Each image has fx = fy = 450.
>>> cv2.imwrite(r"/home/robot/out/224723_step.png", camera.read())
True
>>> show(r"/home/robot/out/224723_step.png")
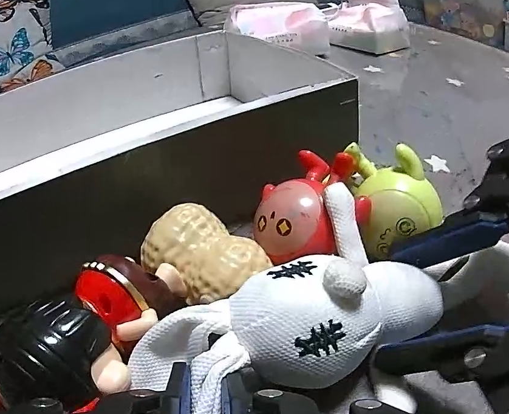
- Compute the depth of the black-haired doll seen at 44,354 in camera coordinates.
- Approximately 125 millimeters.
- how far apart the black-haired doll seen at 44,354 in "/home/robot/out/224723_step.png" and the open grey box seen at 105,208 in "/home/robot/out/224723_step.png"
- Approximately 94 millimeters.
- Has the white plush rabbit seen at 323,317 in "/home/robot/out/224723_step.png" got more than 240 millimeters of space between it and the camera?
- No.
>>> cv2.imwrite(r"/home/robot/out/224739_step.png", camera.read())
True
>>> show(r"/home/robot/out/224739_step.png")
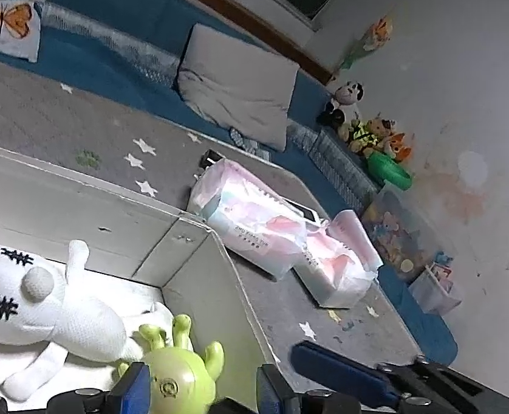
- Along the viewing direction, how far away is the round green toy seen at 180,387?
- Approximately 211 millimeters.
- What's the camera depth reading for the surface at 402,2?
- Approximately 2365 millimeters.
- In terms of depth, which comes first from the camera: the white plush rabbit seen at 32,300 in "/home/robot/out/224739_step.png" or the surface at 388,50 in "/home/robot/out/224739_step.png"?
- The white plush rabbit seen at 32,300 in "/home/robot/out/224739_step.png".
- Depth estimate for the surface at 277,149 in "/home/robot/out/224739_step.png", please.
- Approximately 2060 millimeters.
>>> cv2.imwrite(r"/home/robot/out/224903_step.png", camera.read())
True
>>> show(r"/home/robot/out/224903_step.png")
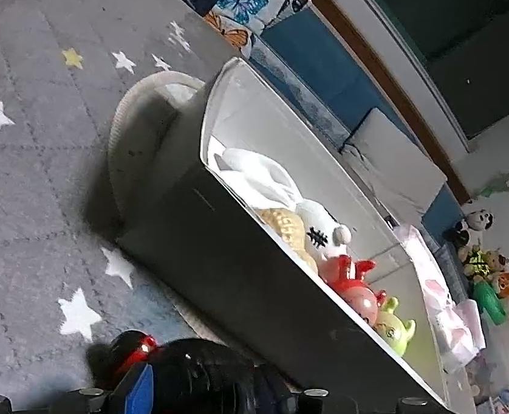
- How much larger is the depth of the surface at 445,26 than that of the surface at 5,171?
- Approximately 2245 millimeters.
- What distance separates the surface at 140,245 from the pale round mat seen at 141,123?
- Approximately 121 millimeters.
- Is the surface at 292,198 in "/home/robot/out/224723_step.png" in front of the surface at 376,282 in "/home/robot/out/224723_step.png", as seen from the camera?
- No.
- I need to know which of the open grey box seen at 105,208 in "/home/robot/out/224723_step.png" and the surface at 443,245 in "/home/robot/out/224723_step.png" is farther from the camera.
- The open grey box seen at 105,208 in "/home/robot/out/224723_step.png".
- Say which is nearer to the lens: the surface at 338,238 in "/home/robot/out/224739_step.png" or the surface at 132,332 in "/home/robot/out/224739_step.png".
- The surface at 132,332 in "/home/robot/out/224739_step.png".
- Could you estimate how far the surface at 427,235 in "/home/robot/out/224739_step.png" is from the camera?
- Approximately 1865 millimeters.
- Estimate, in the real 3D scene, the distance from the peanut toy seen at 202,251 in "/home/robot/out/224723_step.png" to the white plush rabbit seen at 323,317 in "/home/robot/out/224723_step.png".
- Approximately 70 millimeters.
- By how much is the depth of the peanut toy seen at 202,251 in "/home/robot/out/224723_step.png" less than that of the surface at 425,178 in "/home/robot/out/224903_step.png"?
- 1885 millimeters.
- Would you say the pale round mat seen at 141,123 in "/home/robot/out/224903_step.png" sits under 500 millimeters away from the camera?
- Yes.
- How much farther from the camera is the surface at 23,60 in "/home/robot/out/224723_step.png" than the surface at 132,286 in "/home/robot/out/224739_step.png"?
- 1080 millimeters.
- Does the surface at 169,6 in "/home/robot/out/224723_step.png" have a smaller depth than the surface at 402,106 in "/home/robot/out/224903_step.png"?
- Yes.
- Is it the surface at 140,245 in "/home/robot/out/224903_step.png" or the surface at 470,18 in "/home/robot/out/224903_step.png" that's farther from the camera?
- The surface at 470,18 in "/home/robot/out/224903_step.png".
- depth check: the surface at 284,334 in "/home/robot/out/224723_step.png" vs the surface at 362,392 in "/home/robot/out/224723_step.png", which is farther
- The surface at 362,392 in "/home/robot/out/224723_step.png".
